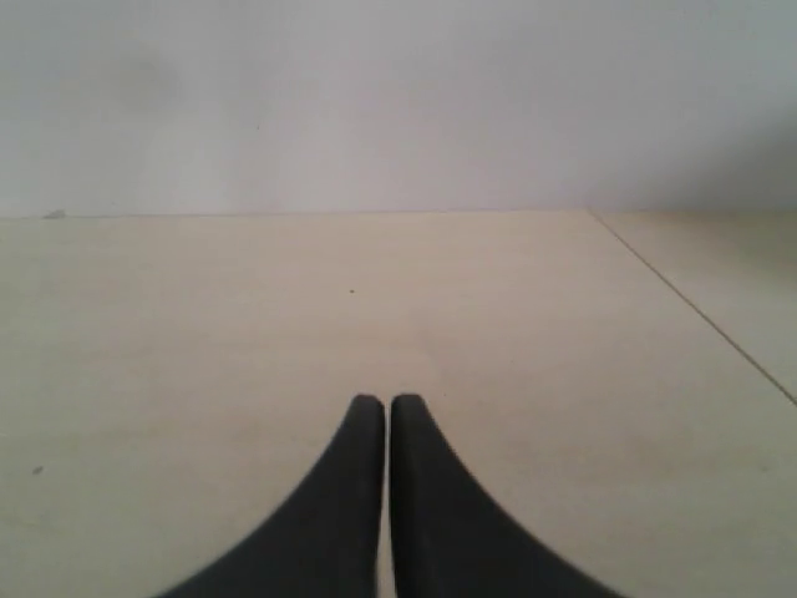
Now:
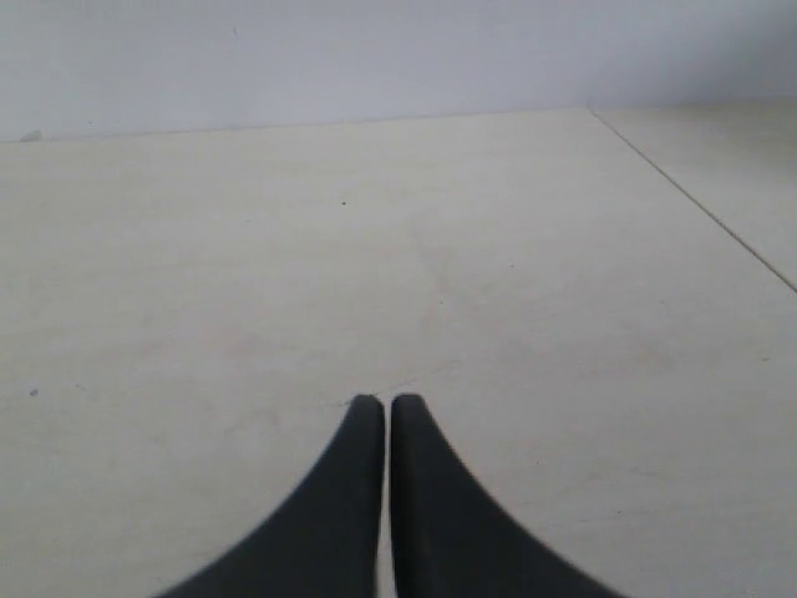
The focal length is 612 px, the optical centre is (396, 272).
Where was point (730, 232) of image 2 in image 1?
[726, 338]
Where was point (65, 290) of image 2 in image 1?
[74, 367]
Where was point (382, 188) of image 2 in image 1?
[389, 278]
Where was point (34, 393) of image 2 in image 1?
[36, 471]
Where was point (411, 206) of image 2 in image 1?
[416, 297]
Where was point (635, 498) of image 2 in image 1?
out of view
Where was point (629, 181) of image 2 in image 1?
[627, 282]
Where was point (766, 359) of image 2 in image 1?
[763, 470]
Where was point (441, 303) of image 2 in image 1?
[442, 396]
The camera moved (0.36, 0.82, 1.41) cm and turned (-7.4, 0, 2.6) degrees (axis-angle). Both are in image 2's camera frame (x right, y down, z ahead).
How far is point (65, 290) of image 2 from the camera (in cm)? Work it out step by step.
In image 1: (74, 367)
Lens distortion: small
With the camera's turn undone = (74, 367) rotated by (7.4, 0, -2.6) degrees = (81, 301)
Shift in x = 81 − 65 = 16 px
Pixels from centre = 81 − 396 = -315 px
Depth = (focal length × move right − pixels from centre × move ahead) ÷ shift = (612 × 0.36 − (-315) × 1.41) ÷ 16 = (220.32 − (-444.15)) ÷ 16 = 664.47 ÷ 16 = 41.5 cm
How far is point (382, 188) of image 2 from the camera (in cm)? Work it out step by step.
In image 1: (389, 278)
Lens distortion: small
With the camera's turn undone = (389, 278) rotated by (7.4, 0, -2.6) degrees = (387, 199)
Shift in y = 199 − 188 = 11 px
Pixels from centre = 199 − 272 = -73 px
Depth = (focal length × move down − pixels from centre × move ahead) ÷ shift = (612 × 0.82 − (-73) × 1.41) ÷ 11 = (501.84 − (-102.93)) ÷ 11 = 604.77 ÷ 11 = 55.0 cm
